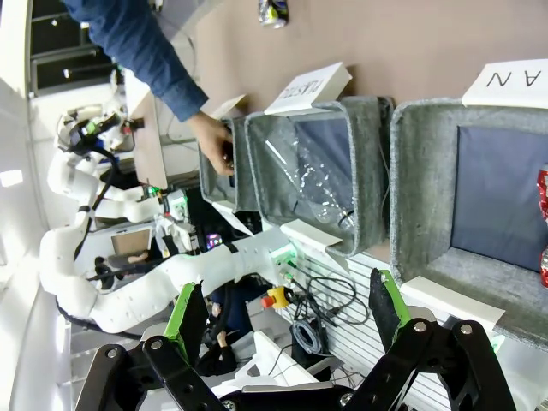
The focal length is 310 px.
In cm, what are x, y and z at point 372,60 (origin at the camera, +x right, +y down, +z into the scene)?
(15.0, -22.8, 41.8)

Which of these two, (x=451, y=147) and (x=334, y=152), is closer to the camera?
(x=451, y=147)

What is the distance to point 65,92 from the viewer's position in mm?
4542

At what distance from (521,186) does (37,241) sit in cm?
520.3

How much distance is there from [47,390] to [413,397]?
3306mm

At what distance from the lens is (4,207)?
2.783m

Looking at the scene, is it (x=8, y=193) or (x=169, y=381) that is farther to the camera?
(x=8, y=193)

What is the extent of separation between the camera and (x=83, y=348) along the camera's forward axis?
135.01 inches

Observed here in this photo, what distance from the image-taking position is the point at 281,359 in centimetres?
101.5

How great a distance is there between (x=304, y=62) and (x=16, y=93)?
18.576 ft

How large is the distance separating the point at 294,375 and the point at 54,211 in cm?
538.2

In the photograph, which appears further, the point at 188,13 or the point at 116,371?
the point at 188,13

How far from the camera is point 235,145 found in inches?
26.02

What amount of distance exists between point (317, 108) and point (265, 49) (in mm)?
325

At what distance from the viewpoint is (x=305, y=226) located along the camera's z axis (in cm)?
56.7

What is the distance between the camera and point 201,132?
2.140 ft

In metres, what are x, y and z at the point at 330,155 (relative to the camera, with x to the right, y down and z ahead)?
(0.102, -0.100, 0.544)

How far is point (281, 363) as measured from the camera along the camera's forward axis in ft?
3.309

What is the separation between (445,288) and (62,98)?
6229 millimetres

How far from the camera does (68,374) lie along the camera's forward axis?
9.540 feet

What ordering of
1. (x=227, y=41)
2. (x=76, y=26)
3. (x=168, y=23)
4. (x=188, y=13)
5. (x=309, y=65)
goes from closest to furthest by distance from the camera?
1. (x=309, y=65)
2. (x=227, y=41)
3. (x=188, y=13)
4. (x=168, y=23)
5. (x=76, y=26)

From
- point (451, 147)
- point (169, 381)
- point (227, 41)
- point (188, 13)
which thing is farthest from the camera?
point (188, 13)

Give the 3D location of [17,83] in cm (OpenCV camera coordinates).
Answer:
(-429.8, -215.7, 364.2)
